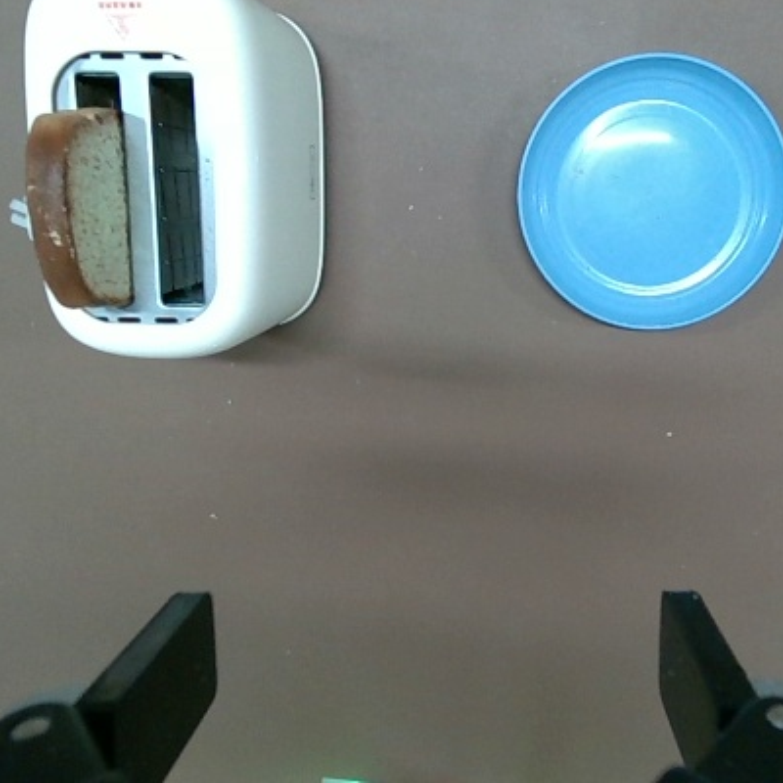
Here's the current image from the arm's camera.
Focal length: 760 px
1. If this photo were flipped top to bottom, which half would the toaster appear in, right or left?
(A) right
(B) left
(B) left
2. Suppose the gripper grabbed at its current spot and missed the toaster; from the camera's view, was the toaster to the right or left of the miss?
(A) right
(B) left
(B) left
